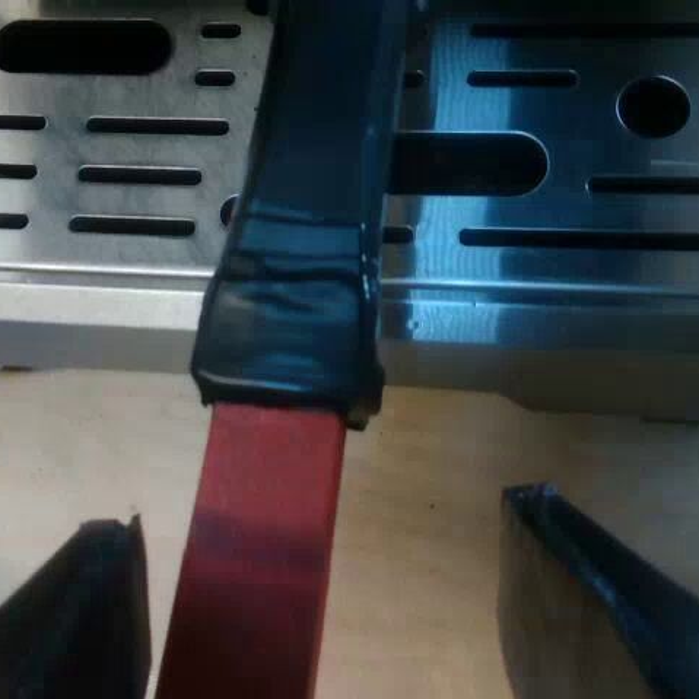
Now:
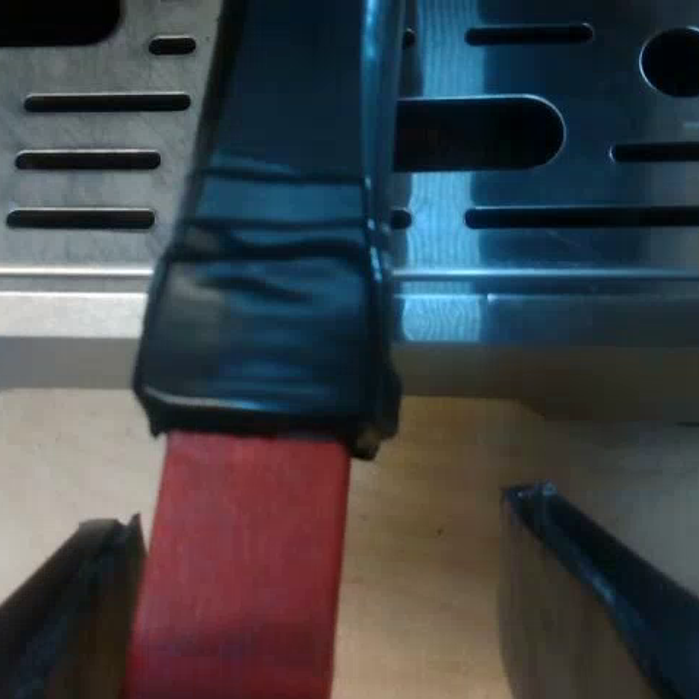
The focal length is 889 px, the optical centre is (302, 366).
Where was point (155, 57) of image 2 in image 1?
[200, 87]
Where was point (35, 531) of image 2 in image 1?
[81, 494]
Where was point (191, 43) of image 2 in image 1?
[231, 76]
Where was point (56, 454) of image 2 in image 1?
[100, 428]
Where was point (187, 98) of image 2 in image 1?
[226, 124]
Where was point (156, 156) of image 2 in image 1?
[198, 174]
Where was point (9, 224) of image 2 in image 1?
[71, 228]
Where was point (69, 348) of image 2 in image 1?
[118, 335]
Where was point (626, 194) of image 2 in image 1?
[599, 220]
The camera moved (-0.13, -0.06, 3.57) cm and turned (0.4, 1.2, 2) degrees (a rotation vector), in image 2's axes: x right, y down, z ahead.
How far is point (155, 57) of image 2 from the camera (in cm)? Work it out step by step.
Same point in image 1: (200, 87)
Lens distortion: small
With the camera's turn undone = (200, 87) rotated by (-0.4, -1.2, -2) degrees = (172, 97)
Disparity in y = 97 - 57 = 40 px
Pixels from centre = 97 - 366 = -269 px
Depth = (focal length * move down - pixels from centre * move ahead) / disparity = (889 * (-0.06) - (-269) * 3.57) / 40 = (-53.34 - (-960.33)) / 40 = 906.99 / 40 = 22.7 cm
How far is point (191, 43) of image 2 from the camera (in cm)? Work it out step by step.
Same point in image 1: (231, 76)
Lens distortion: small
With the camera's turn undone = (231, 76) rotated by (-0.4, -1.2, -2) degrees = (202, 85)
Disparity in y = 85 - 43 = 42 px
Pixels from centre = 85 - 366 = -281 px
Depth = (focal length * move down - pixels from centre * move ahead) / disparity = (889 * (-0.06) - (-281) * 3.57) / 42 = (-53.34 - (-1003.17)) / 42 = 949.83 / 42 = 22.6 cm
